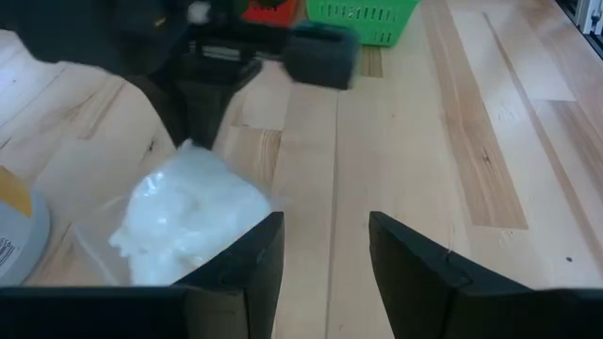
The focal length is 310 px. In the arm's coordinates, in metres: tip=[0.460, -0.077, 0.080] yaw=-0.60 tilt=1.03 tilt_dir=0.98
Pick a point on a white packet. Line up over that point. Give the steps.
White packet: at (195, 206)
Spot straight below the gripper: (322, 299)
Offset right in the picture ≈ -0.068 m
Offset up in the picture ≈ 0.034 m
Picture right, in the arm's axes = (cos(yaw), sin(yaw)) = (cos(-0.60), sin(-0.60)) = (0.825, -0.565)
Picture up, in the arm's axes = (-sin(yaw), cos(yaw)) = (0.565, 0.825)
Move = offset right · picture right + offset up · picture up = -0.068 · (0.825, -0.565) + 0.034 · (0.565, 0.825) = (-0.037, 0.066) m
New position = tip + move = (0.460, -0.077) + (-0.037, 0.066) = (0.423, -0.011) m
Distance to move = √((-0.037)² + 0.066²) = 0.076 m
Lined up before the move (within 0.02 m)? 0.076 ≥ 0.02, so no
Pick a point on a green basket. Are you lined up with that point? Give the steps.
Green basket: at (378, 18)
Spot straight below the gripper: (322, 299)
Offset right in the picture ≈ 0.061 m
Offset up in the picture ≈ 0.247 m
Picture right, in the arm's axes = (cos(yaw), sin(yaw)) = (cos(-0.60), sin(-0.60)) = (0.825, -0.565)
Picture up, in the arm's axes = (-sin(yaw), cos(yaw)) = (0.565, 0.825)
Move = offset right · picture right + offset up · picture up = 0.061 · (0.825, -0.565) + 0.247 · (0.565, 0.825) = (0.190, 0.169) m
New position = tip + move = (0.460, -0.077) + (0.190, 0.169) = (0.650, 0.092) m
Distance to move = √(0.190² + 0.169²) = 0.254 m
Lined up (within 0.02 m)? 0.254 ≥ 0.02, so no
